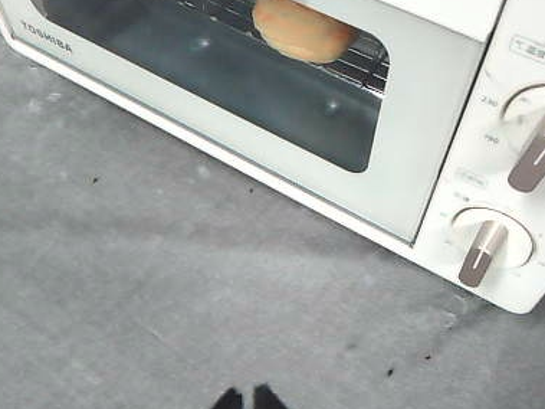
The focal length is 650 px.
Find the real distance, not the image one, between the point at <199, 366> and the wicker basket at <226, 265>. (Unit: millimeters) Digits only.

Wicker basket not found.

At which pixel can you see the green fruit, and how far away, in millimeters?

Not in this picture.

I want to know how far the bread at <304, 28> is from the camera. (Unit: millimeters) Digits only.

323

